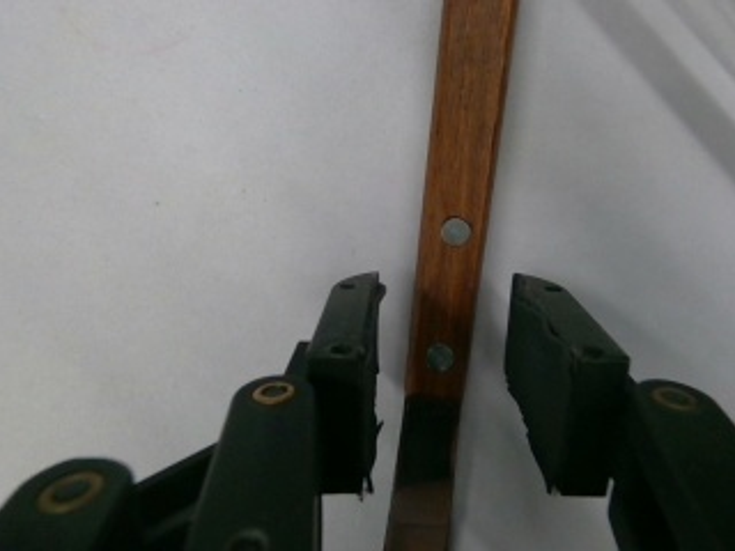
Estimate how far from the lens the spot at pixel (276, 136) is. Answer in millimetres. Leave out the unit.

116

How far is the spot at pixel (393, 311) from the wooden-handled knife located at (460, 230) in millimetres? Leave out the unit.

26

Estimate the true distance between the spot at pixel (276, 136) and the spot at pixel (345, 35). Answer in millimetres. Leave out the unit.

28

